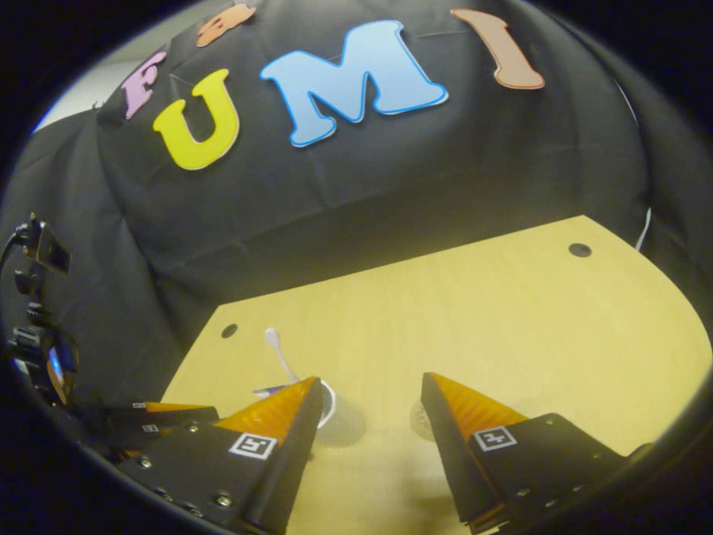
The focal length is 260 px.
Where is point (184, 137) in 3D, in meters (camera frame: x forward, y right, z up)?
(0.462, -0.471, 0.401)

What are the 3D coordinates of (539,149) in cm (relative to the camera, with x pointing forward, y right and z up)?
(40.4, 42.6, 32.2)

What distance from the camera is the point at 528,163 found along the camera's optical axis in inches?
17.00

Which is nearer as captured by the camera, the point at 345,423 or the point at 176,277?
the point at 345,423

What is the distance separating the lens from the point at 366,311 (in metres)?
0.484

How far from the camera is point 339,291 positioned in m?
0.590

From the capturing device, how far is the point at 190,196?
55.9 centimetres

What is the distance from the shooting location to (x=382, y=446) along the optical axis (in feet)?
0.724

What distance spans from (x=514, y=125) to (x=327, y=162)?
0.444 m

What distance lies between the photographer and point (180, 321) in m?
0.680

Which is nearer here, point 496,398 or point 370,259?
point 496,398

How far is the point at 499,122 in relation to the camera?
0.388m

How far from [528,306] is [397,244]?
13.70 inches

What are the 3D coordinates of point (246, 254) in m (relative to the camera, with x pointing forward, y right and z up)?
(0.656, -0.313, 0.042)

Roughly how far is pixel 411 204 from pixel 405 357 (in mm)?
371

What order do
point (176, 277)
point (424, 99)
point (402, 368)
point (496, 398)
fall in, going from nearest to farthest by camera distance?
point (496, 398)
point (402, 368)
point (424, 99)
point (176, 277)

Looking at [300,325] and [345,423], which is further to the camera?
[300,325]

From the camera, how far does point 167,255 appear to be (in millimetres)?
663

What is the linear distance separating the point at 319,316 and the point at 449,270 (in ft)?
0.980

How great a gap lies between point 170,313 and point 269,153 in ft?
2.197

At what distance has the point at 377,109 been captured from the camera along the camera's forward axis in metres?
0.417

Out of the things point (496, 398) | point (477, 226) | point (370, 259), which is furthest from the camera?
point (370, 259)
